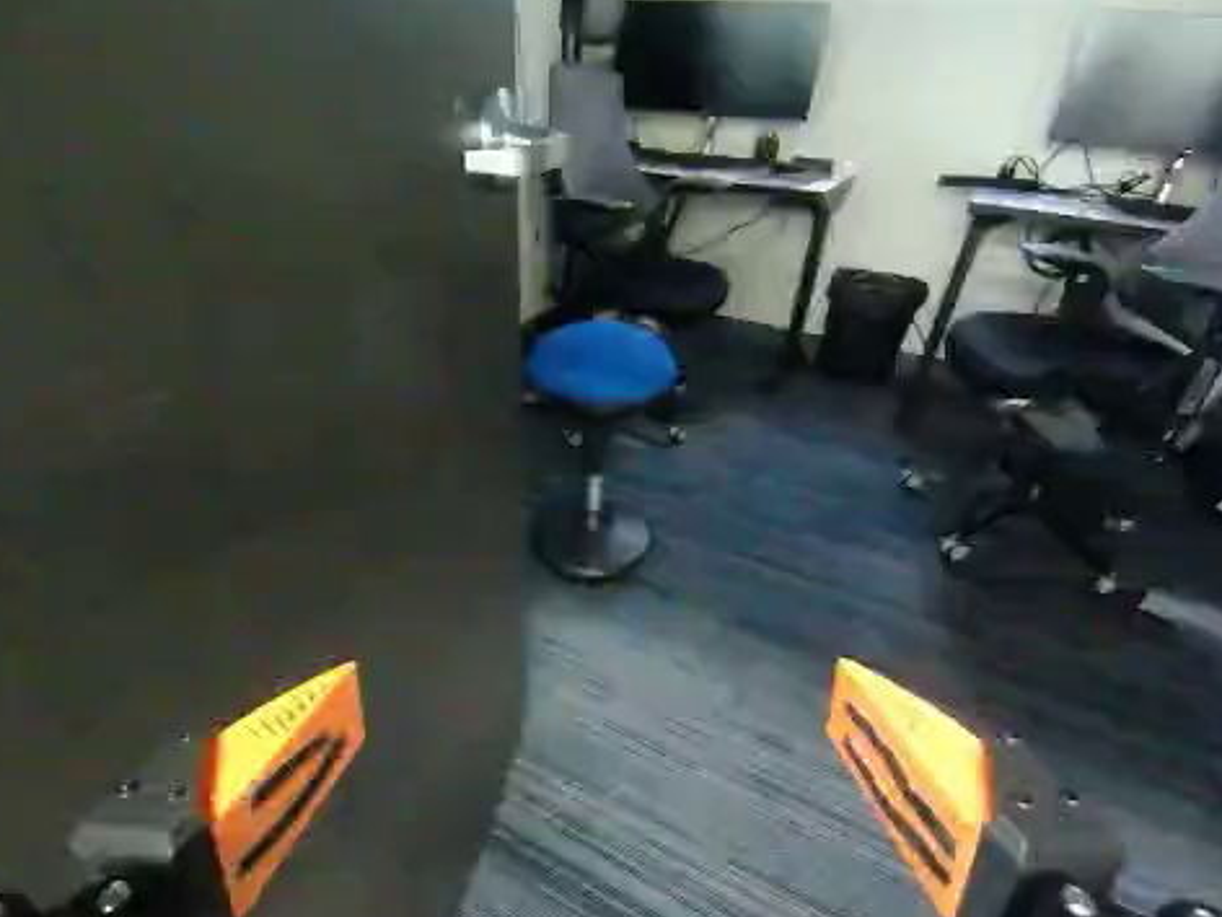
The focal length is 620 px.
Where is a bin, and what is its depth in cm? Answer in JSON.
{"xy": [866, 322], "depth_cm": 249.5}
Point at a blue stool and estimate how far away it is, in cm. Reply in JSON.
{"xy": [601, 366], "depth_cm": 129.4}
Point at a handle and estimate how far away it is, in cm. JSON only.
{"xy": [513, 143], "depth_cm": 53.4}
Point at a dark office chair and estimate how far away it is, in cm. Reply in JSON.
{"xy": [645, 275], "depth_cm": 199.0}
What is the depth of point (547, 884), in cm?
99.3
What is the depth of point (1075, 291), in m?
1.687
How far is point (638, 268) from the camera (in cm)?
204.8
